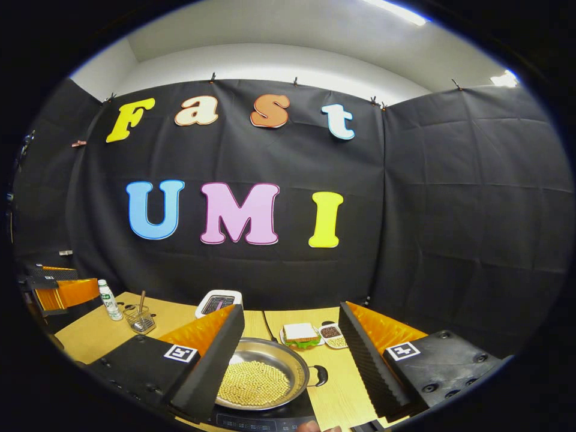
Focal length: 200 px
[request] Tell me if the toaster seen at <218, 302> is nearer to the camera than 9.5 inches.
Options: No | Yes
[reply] No
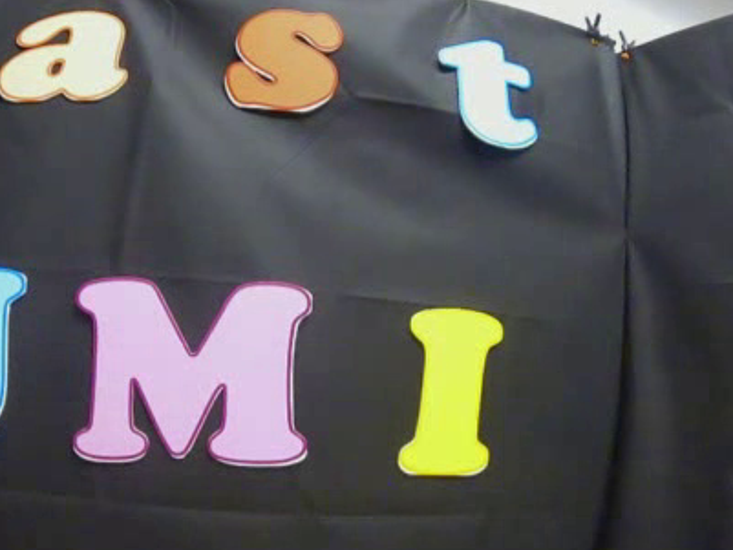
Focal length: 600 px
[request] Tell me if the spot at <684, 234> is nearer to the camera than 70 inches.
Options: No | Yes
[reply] Yes
